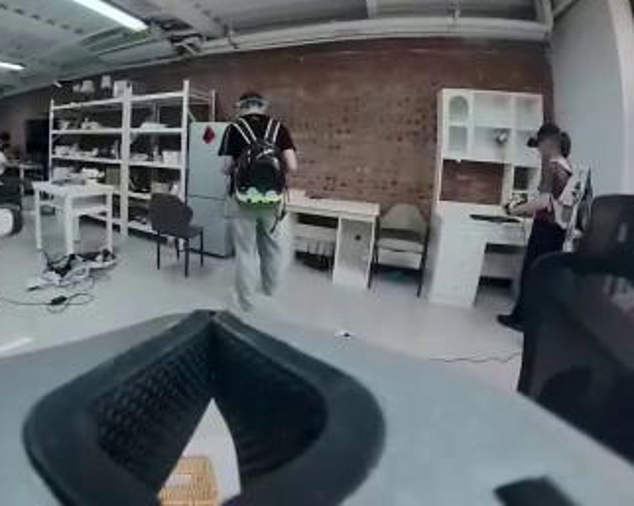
the surface at <392, 243> / the surface at <457, 268> distance - 0.63 m.
estimated depth of the surface at <392, 243> - 3.04 m.
depth of the surface at <321, 128> - 3.24 m.
the surface at <402, 152> camera depth - 3.17 m.
distance to the surface at <32, 95> minus distance to the surface at <457, 268> - 0.81 m.
range to the surface at <178, 8> - 2.20 m.
the surface at <119, 189> distance from lens - 3.40 m.
